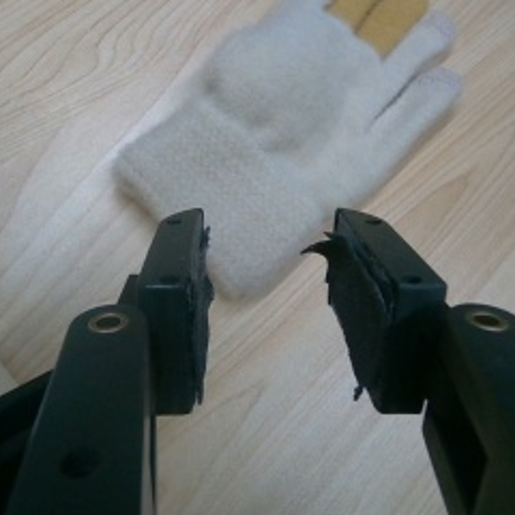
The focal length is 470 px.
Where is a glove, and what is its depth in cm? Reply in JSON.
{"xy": [303, 121], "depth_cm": 19.6}
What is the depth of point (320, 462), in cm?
17.3
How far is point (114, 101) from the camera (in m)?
0.206
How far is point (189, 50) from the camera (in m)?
0.222
